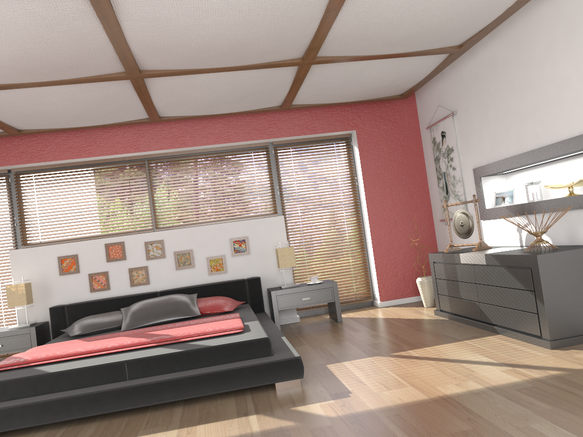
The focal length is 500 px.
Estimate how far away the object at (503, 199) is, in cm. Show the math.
Edge pixels: (495, 198), (513, 198)
Actual size ≈ 17.5 cm
Size in the image = 513 − 495 = 18 px
Depth = focal length × actual size ÷ size in the image = 500 × 17.5 ÷ 18 = 486.1 cm
